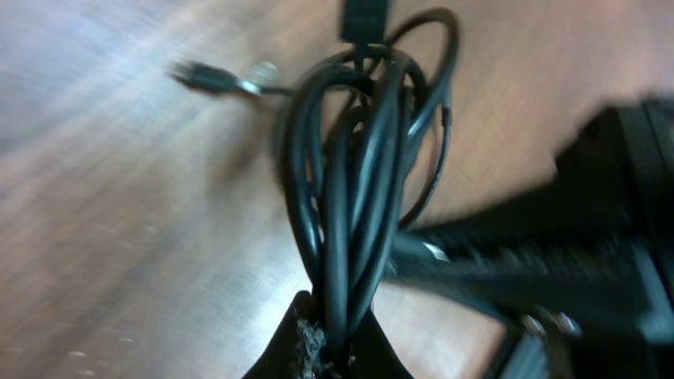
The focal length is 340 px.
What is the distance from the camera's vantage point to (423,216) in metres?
0.259

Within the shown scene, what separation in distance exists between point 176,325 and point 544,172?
0.338 meters

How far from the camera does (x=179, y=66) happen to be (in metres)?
0.168

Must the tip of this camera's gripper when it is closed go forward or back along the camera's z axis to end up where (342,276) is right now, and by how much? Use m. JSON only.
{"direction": "back", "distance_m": 0.023}

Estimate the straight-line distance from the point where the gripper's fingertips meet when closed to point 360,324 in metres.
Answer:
0.022

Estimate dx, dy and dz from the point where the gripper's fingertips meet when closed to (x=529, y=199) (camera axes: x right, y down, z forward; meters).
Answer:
(0.060, -0.031, 0.010)

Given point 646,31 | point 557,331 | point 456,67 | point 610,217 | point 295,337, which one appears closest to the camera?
point 295,337

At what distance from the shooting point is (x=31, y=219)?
0.145 meters

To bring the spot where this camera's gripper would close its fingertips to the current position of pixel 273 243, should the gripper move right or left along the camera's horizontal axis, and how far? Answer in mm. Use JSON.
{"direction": "left", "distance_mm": 37}

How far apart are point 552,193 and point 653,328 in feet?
0.133

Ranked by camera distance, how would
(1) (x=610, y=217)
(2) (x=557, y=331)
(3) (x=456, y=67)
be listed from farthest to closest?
(3) (x=456, y=67) > (2) (x=557, y=331) > (1) (x=610, y=217)

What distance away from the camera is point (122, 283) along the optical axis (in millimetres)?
164

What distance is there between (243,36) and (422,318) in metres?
0.233

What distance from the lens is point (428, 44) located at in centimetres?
24.5

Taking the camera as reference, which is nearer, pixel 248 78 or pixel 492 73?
pixel 248 78

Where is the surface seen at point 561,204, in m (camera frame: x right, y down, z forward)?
(0.066, 0.004, 0.101)

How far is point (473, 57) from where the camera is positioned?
26.9 centimetres

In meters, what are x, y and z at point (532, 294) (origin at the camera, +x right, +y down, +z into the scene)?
(0.054, 0.029, 0.095)

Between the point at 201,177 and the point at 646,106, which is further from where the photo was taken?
the point at 201,177

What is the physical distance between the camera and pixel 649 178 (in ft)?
0.314

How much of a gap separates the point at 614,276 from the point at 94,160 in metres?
0.198

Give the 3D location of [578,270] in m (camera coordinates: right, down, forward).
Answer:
(0.066, 0.022, 0.092)

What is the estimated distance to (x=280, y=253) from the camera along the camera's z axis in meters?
0.204

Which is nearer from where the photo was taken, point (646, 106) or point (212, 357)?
point (646, 106)

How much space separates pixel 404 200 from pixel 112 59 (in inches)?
7.49

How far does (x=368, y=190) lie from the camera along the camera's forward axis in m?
0.080

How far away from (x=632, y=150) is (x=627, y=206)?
0.018 meters
